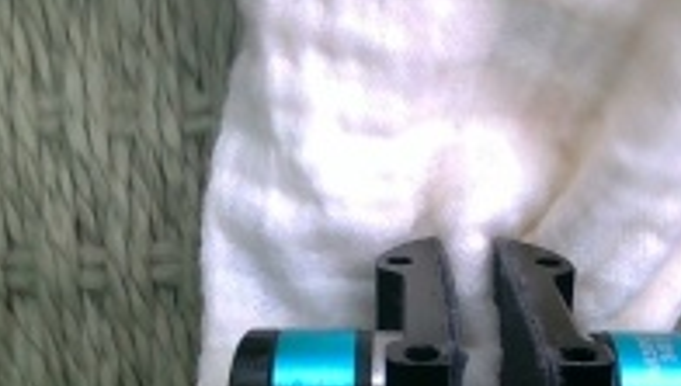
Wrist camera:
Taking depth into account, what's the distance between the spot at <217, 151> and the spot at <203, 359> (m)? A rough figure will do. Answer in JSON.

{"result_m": 0.03}

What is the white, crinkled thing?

It is a piece of soft, wrinkled cloth.

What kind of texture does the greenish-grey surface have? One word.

Woven

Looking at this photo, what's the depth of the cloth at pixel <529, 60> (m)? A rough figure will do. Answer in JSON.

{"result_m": 0.12}

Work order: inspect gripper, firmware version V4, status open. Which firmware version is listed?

Version V4

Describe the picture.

A black gripper with bright blue cylindrical parts is positioned over a crumpled white cloth, with a greenish-grey woven material on the left.

